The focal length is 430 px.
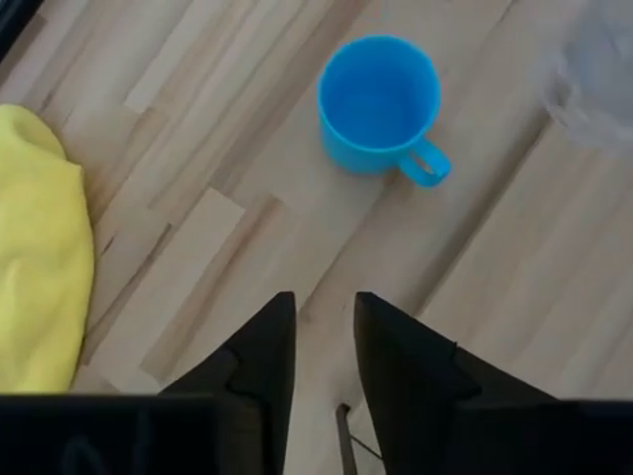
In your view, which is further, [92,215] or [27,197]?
[92,215]

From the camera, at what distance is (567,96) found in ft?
1.185

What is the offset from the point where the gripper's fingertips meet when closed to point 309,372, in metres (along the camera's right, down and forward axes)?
(-0.010, 0.103, 0.278)

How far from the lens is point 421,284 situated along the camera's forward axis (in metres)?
0.392

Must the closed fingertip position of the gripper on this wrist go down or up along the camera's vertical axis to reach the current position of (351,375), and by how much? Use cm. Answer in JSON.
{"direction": "down", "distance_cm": 10.4}

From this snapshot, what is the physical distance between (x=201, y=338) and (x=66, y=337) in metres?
0.125

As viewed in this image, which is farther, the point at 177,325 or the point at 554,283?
the point at 177,325

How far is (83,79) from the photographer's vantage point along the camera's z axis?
1.332 feet

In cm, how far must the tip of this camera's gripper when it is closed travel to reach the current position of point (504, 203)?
28.9

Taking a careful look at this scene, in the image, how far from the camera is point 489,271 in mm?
350

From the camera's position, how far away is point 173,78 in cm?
40.5

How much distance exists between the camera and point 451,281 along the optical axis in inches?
13.75

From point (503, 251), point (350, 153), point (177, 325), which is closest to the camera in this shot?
point (350, 153)

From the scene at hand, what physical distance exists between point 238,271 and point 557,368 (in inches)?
10.86

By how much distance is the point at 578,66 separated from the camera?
1.235ft

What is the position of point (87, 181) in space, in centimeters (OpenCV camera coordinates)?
(-22.3, -5.5, 39.9)

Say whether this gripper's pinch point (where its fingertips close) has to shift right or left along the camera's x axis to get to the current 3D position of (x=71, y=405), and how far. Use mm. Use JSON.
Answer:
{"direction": "left", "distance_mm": 23}

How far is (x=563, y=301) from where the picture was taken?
0.348 metres

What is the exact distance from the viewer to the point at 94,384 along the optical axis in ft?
1.272

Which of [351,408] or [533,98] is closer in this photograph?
[351,408]

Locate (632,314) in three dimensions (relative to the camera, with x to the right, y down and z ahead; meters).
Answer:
(0.246, 0.060, 0.347)

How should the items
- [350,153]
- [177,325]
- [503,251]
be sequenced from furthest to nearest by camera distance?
[177,325] > [503,251] > [350,153]

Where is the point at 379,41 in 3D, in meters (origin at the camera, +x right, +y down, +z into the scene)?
(0.045, -0.141, 0.312)

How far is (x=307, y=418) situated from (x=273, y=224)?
0.179 m

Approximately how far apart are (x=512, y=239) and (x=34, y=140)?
1.377 feet

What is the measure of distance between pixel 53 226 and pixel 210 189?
0.472 ft

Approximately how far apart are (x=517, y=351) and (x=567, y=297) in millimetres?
58
